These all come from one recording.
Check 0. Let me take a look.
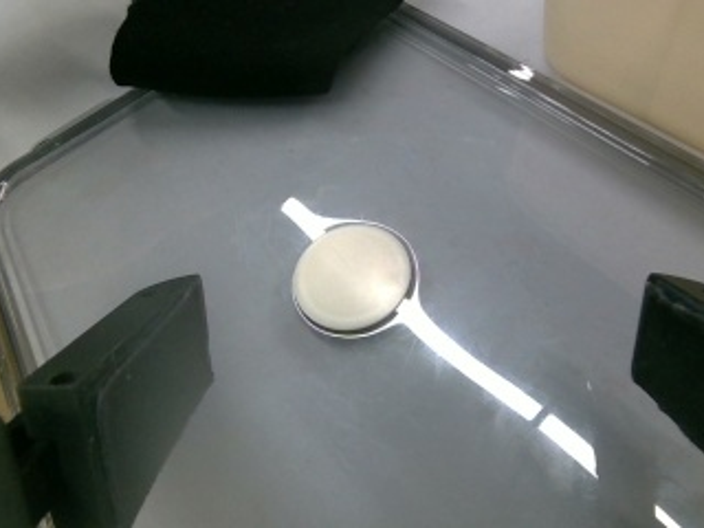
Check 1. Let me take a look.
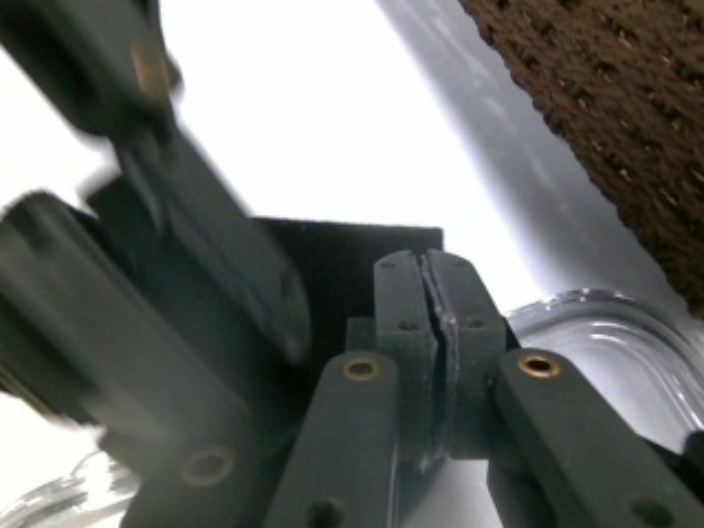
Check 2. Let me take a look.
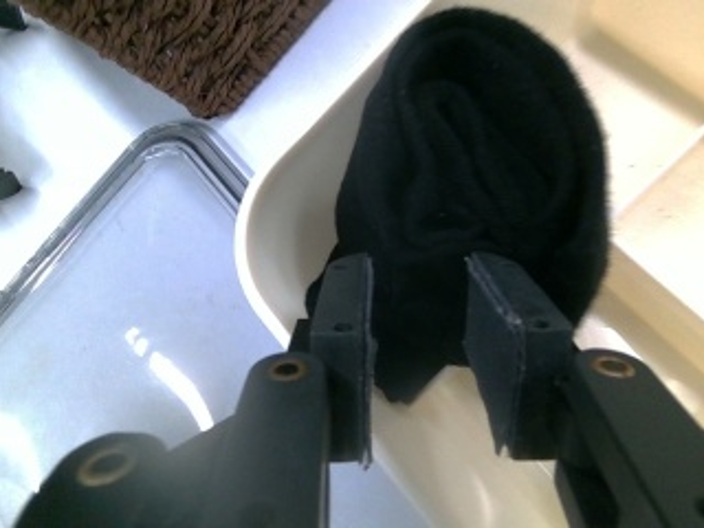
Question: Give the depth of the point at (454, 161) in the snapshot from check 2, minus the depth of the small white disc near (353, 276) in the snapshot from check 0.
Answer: -4.0cm

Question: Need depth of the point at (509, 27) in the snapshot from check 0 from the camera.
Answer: 19.4cm

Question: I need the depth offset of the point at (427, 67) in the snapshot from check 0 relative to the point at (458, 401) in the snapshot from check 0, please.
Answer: 7.0cm

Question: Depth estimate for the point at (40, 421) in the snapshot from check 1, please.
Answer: 14.3cm

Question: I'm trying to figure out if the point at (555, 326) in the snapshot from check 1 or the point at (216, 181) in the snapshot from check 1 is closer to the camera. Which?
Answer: the point at (216, 181) in the snapshot from check 1

